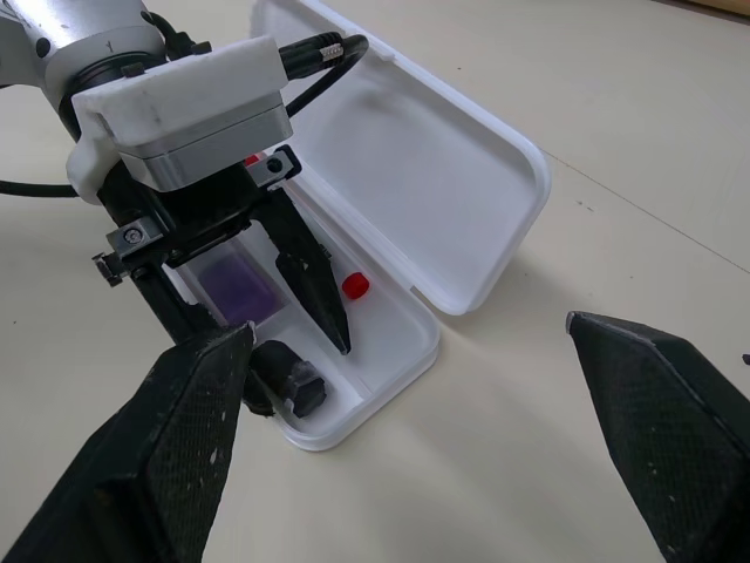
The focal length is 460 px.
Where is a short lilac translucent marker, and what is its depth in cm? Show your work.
Pixel: (238, 290)
Opposite edges: (217, 307), (262, 276)
Size in the image = √((262 - 217)² + (307 - 276)²) = 55 px
Real size ≈ 2.8 cm
Depth = focal length · real size / size in the image = 460 · 2.8 / 55 = 23.4 cm
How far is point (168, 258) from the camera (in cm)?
18.0
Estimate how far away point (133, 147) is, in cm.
12.1
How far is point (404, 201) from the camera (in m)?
0.233
